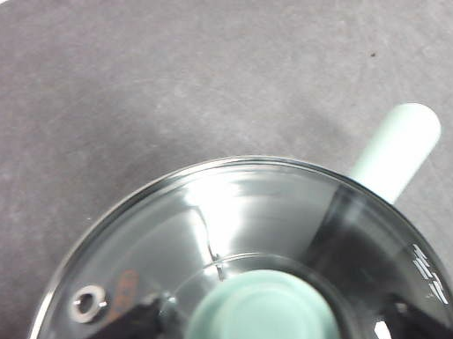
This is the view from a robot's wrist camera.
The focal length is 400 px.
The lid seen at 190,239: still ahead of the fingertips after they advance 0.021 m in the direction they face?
Yep
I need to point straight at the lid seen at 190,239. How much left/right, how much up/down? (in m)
Left by 0.034 m / up by 0.004 m
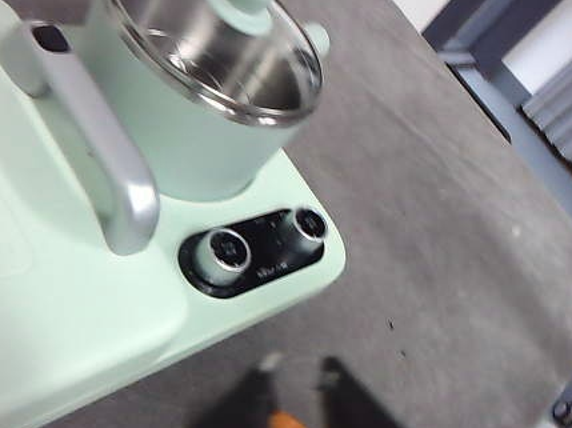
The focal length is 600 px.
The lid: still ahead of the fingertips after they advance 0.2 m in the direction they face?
Yep
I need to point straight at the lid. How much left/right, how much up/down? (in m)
Left by 0.061 m / up by 0.064 m
